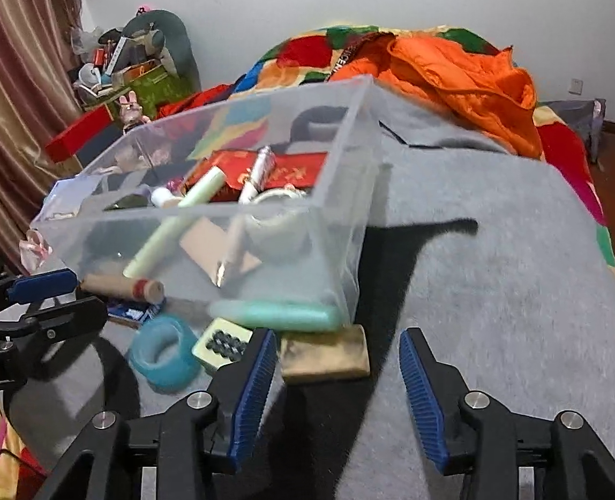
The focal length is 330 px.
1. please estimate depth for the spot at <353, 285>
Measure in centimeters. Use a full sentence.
The photo places the spot at <353, 285> at a depth of 16.4 cm.
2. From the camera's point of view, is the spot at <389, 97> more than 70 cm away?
No.
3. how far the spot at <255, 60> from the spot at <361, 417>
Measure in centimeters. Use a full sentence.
As the crow flies, the spot at <255, 60> to the spot at <361, 417> is 195.3 cm.
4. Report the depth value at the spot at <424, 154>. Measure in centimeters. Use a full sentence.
The depth of the spot at <424, 154> is 25.3 cm.
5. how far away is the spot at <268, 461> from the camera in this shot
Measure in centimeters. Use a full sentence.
The estimated depth of the spot at <268, 461> from the camera is 12.0 cm.
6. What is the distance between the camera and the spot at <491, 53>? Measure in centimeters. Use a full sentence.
In camera coordinates, the spot at <491, 53> has a depth of 64.1 cm.
